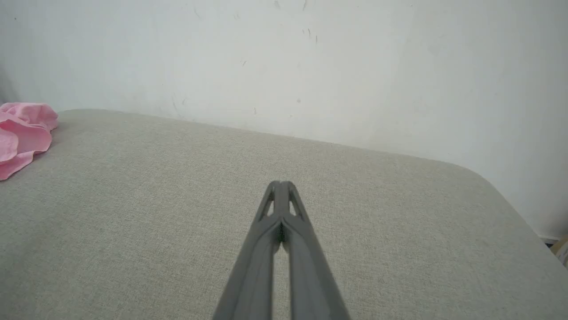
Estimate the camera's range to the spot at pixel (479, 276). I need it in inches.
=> 9.4
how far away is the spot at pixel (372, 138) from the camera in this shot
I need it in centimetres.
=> 61.0
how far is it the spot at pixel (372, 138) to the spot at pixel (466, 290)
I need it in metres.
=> 0.434
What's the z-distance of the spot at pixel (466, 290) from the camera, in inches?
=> 8.9
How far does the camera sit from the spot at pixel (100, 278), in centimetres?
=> 21.5
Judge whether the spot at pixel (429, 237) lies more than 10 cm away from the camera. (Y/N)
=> Y.
